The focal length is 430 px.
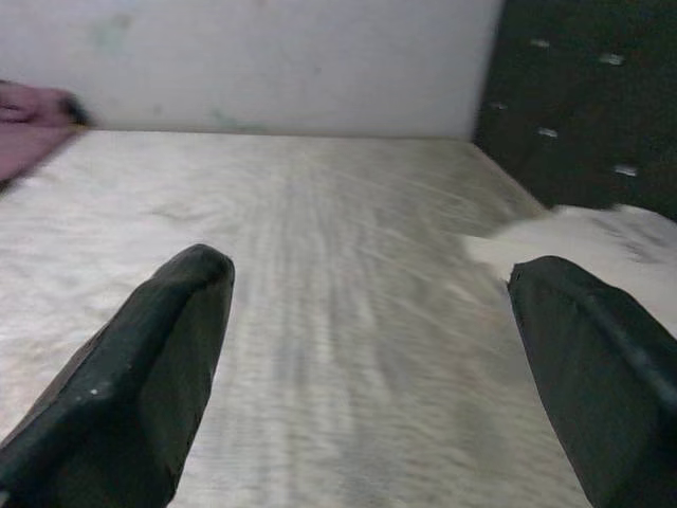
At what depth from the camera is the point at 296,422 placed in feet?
1.73

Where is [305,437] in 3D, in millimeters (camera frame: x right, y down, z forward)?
(-40, 222, 512)

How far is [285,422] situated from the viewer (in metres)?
0.53

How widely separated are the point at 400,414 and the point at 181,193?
0.74 m

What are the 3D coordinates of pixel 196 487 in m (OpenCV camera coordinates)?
(-0.150, 0.249, 0.454)

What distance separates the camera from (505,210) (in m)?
1.07

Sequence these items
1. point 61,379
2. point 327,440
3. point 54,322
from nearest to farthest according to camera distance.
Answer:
point 61,379, point 327,440, point 54,322

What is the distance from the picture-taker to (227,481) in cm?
46.1

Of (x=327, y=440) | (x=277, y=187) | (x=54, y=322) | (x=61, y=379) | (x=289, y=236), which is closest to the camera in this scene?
(x=61, y=379)

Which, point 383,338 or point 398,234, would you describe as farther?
point 398,234

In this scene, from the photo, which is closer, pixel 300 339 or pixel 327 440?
pixel 327 440

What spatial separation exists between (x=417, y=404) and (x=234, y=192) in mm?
692

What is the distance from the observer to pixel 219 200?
1.01 meters

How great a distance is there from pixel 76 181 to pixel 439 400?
97.7 cm

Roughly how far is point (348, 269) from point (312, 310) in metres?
0.14

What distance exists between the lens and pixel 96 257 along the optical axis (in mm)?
795

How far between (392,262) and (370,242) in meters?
0.08

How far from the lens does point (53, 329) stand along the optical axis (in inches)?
24.96

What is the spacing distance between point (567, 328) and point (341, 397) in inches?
20.41

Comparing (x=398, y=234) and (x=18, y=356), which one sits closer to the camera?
(x=18, y=356)

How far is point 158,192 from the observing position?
3.356 ft

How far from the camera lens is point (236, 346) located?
627 millimetres

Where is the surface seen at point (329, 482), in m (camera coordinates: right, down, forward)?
(-0.010, 0.252, 0.469)
